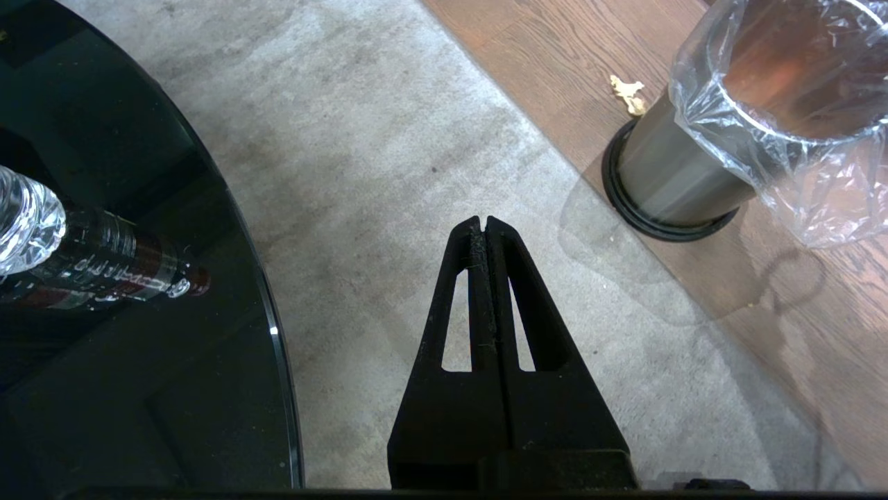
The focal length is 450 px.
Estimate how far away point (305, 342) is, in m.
0.722
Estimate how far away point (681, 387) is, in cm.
68.8
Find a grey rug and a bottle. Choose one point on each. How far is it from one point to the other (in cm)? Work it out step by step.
Grey rug: pixel (374, 144), depth ≈ 80.0 cm
Bottle: pixel (32, 212), depth ≈ 28.1 cm
Offset in the image plane ≈ 22.1 cm
Depth offset = 80.0 - 28.1 = 51.9 cm
Distance = √(offset in the image plane² + depth offset²) = √(22.1² + 51.9²) = 56.4 cm
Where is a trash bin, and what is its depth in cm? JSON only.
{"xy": [763, 123], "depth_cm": 44.8}
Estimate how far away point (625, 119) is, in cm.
80.3
